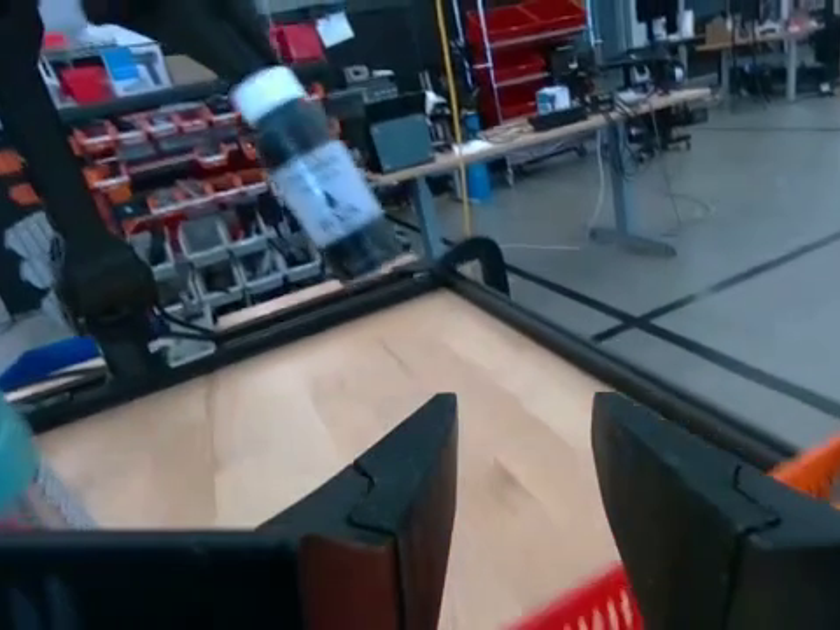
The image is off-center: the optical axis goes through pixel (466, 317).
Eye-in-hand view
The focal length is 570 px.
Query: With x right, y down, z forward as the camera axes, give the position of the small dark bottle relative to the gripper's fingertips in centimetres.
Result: -7.5, -7.6, 13.4
